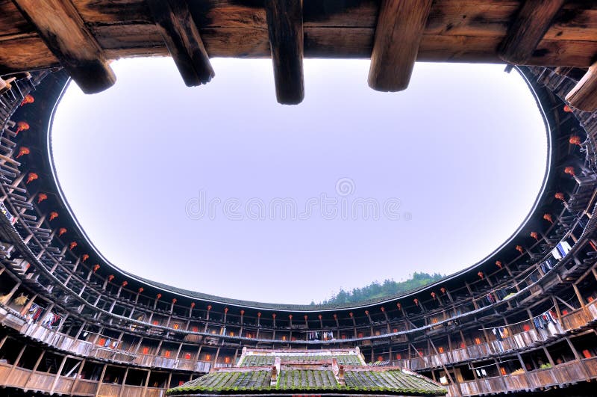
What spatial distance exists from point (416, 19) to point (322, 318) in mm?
36631

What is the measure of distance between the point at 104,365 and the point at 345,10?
97.1 ft

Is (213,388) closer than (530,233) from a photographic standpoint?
Yes

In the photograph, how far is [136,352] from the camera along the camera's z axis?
24.3m

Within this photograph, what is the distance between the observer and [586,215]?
16.5 m

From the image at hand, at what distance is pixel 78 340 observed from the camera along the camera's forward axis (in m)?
20.0

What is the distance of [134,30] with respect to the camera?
1945 mm

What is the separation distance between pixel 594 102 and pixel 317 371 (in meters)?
10.4

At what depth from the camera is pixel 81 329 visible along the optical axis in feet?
69.3

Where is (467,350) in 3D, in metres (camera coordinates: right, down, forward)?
(14.15, 12.68, 22.23)

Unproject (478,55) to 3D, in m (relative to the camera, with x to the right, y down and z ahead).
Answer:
(1.41, -1.11, 2.07)

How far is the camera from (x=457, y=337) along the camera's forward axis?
25.2 metres

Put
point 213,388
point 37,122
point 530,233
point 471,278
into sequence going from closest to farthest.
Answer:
point 213,388 < point 37,122 < point 530,233 < point 471,278

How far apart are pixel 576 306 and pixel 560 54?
24.1 m

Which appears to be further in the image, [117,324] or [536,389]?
[117,324]

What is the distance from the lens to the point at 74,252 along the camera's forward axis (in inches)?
899

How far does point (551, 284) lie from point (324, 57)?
2428 cm

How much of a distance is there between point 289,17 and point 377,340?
34.3m

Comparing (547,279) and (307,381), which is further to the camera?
(547,279)

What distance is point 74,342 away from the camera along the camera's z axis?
1977 cm

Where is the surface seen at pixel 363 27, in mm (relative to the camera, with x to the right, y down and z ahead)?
(466, -1233, 1917)

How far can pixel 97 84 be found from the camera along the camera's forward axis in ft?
7.13

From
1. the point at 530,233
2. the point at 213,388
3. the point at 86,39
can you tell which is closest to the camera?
the point at 86,39
